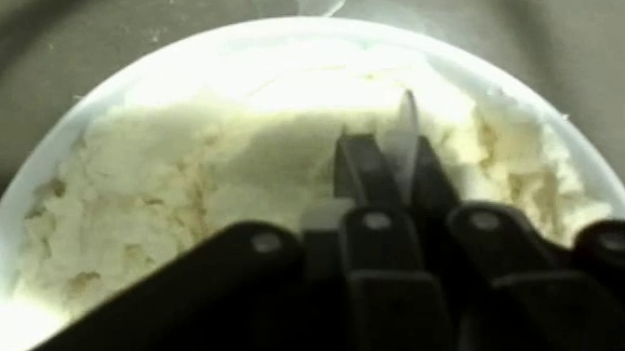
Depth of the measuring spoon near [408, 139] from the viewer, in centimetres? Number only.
16.3
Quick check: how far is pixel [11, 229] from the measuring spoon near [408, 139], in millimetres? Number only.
97
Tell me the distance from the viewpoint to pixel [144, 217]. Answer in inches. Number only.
7.3
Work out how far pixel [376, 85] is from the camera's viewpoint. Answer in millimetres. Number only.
184
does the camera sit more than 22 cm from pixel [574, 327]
No.
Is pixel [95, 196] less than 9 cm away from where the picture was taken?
No.
